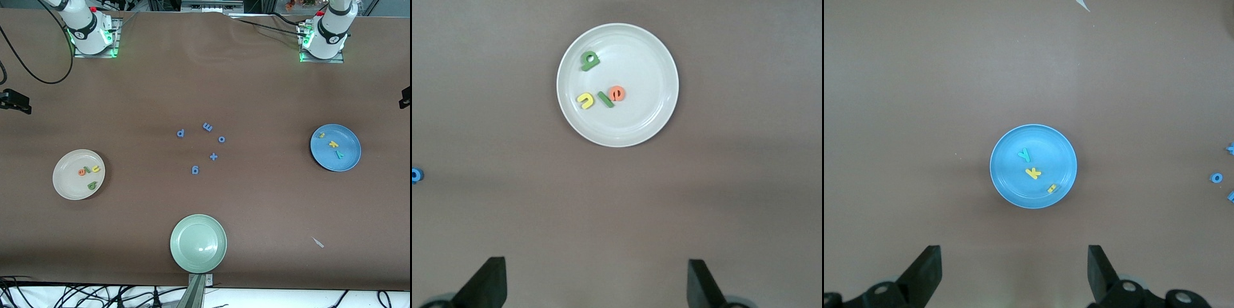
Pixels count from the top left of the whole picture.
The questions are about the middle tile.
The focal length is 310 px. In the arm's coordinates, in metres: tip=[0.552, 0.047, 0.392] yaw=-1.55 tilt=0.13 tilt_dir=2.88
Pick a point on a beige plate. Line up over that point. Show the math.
Beige plate: pixel (641, 59)
Where the gripper would land: (619, 135)
Error right in the image ≈ 0.039 m
Error up in the image ≈ 0.125 m
Image right, in the arm's axes = (cos(yaw), sin(yaw)) = (cos(-1.55), sin(-1.55)) = (0.021, -1.000)
Image up, in the arm's axes = (-sin(yaw), cos(yaw)) = (1.000, 0.021)
Move = error right * image right + error up * image up = 0.039 * (0.021, -1.000) + 0.125 * (1.000, 0.021) = (0.126, -0.036) m
New position = tip + move = (0.552, 0.047) + (0.126, -0.036) = (0.678, 0.011) m
Length of the move = sqrt(0.126^2 + (-0.036)^2) = 0.131 m
Already lined up (within 0.02 m)? 0.131 >= 0.02, so no
